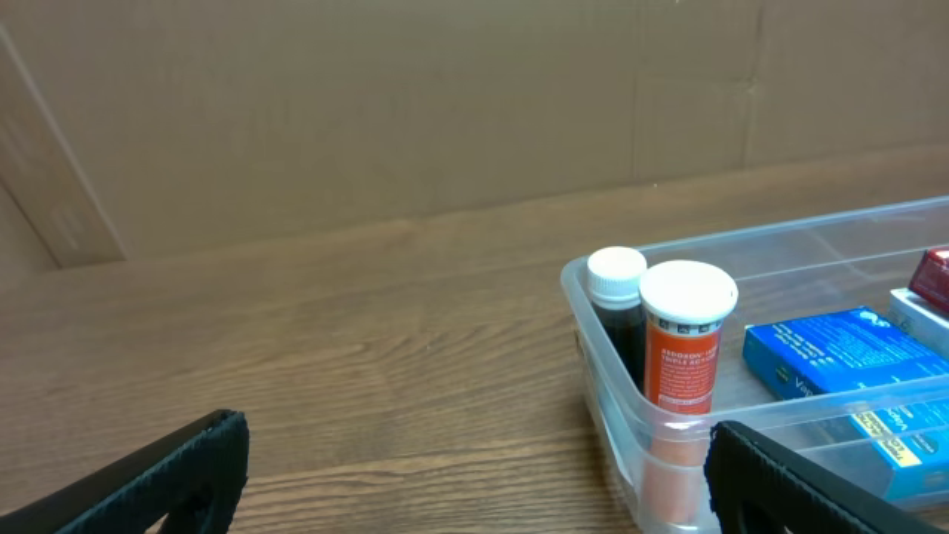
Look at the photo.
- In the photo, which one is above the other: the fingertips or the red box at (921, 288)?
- the red box at (921, 288)
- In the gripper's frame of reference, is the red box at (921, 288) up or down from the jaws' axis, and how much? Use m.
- down 0.064 m
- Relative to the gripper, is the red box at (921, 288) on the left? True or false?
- false
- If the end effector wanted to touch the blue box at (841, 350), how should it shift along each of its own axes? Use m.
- right 0.209 m / down 0.090 m / forward 0.155 m
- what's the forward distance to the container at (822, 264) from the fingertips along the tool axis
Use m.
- ~0.195 m
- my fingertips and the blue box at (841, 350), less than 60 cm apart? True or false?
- true
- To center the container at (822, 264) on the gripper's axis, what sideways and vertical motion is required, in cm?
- right 21.3 cm / down 5.5 cm
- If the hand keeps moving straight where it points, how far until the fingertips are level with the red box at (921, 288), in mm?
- ~180 mm
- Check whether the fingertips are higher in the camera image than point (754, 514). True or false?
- true
